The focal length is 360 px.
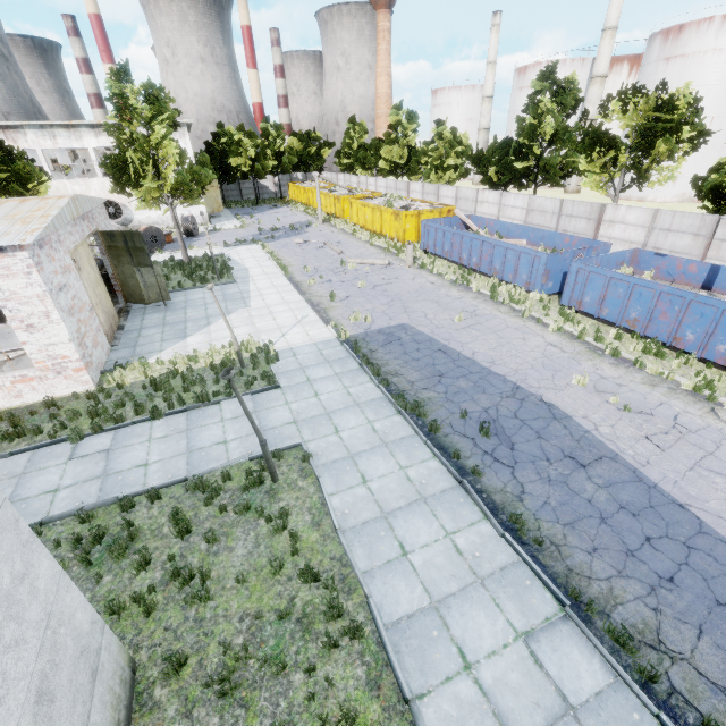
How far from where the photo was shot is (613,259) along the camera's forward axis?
17.5 m

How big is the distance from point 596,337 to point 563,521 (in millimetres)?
9131

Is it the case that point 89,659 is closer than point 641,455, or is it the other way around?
point 89,659

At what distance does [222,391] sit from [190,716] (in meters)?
8.40

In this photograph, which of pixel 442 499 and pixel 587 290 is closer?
pixel 442 499

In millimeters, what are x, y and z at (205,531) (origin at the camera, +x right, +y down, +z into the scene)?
(-3386, 3631, 7824)

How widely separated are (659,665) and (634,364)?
32.9 ft

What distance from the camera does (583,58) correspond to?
52.5 m

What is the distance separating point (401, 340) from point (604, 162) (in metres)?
18.7

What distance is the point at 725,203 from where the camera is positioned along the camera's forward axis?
19.5 m

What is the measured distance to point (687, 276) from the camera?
16156 millimetres

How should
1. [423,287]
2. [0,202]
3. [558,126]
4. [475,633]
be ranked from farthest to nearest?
[558,126] > [423,287] > [0,202] > [475,633]

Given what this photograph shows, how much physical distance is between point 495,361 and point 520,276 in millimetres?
8327

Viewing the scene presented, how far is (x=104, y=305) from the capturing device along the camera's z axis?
16.2 metres

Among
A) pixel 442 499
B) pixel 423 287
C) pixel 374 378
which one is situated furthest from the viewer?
pixel 423 287

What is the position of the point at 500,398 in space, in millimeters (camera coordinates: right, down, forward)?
(4375, 1134, 11523)

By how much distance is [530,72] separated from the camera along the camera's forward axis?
55719 mm

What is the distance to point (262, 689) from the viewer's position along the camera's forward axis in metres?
5.49

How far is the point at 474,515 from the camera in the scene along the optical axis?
7930mm

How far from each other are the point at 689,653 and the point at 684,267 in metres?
16.5

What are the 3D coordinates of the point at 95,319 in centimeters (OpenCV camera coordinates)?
(-1076, -176, 1462)

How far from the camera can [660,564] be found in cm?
689

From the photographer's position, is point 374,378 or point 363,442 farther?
point 374,378
